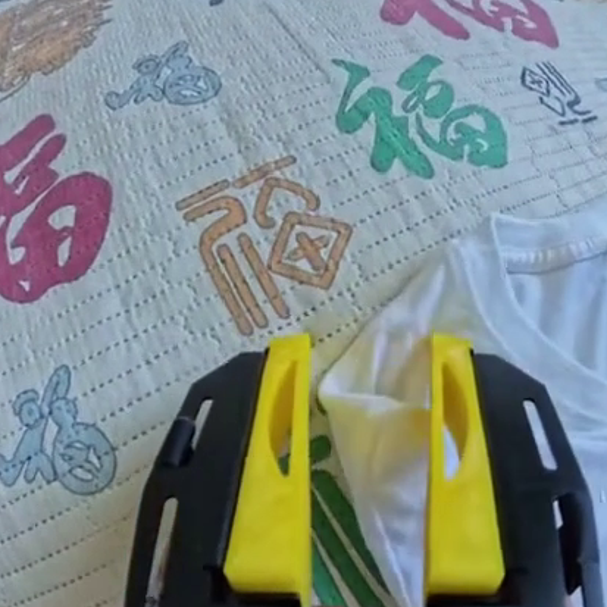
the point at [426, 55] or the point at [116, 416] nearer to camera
the point at [116, 416]

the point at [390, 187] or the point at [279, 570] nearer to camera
the point at [279, 570]

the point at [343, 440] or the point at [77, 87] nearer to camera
the point at [343, 440]

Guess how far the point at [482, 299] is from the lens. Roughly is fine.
0.17 m

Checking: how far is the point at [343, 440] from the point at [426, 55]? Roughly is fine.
0.26 m

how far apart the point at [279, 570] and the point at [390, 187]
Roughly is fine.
0.19 m

